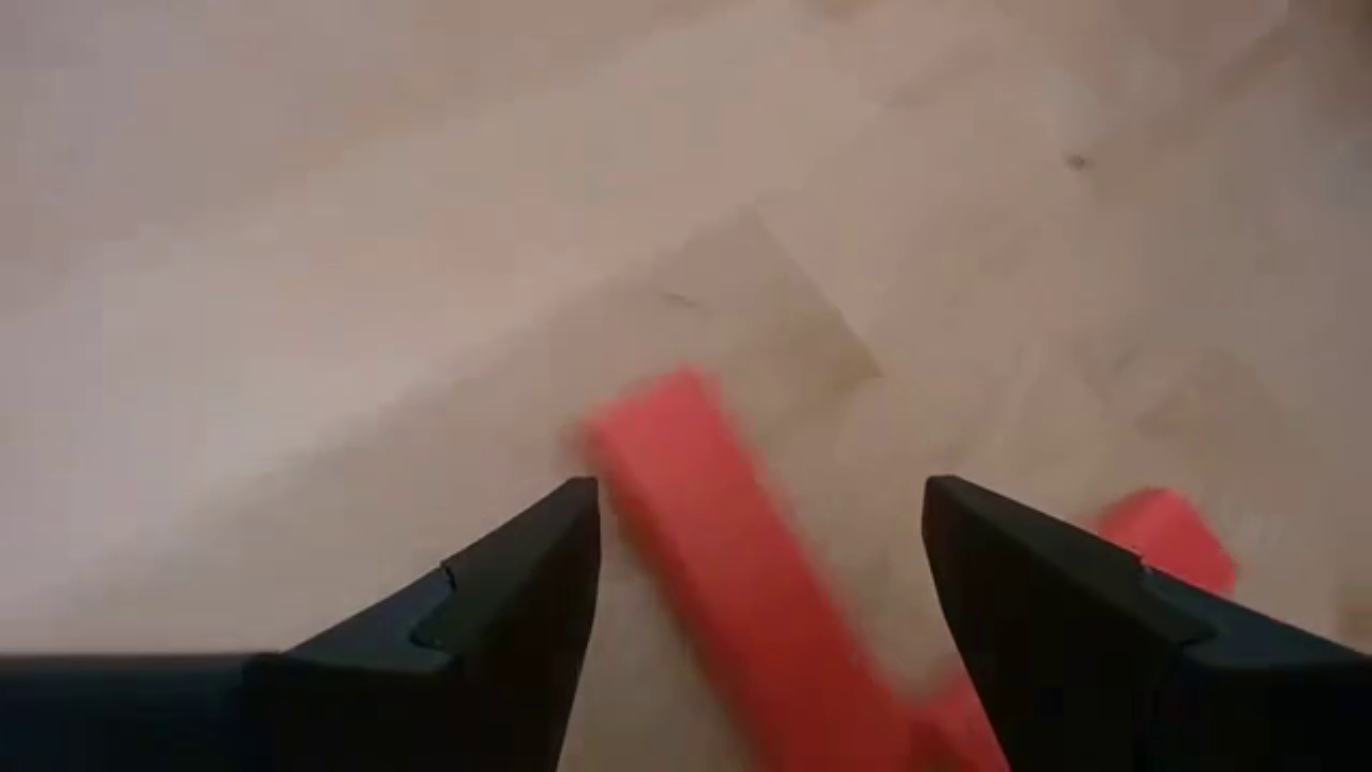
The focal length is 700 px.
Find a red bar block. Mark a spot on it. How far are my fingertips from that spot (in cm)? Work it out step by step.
Where the fingertips would meet: at (756, 514), depth ~ 11.0 cm
Red bar block: at (822, 715), depth ~ 12.1 cm
Forward = object depth - fingertip depth = 12.1 - 11.0 = 1.1 cm
Right of the fingertips ~ 1.3 cm
Down from the fingertips ~ 3.7 cm
Distance = sqrt(forward**2 + right**2 + down**2) = sqrt(1.1**2 + 1.3**2 + 3.7**2) = 4.1 cm
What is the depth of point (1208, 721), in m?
0.055
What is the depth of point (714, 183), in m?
0.157
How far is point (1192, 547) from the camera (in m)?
0.149
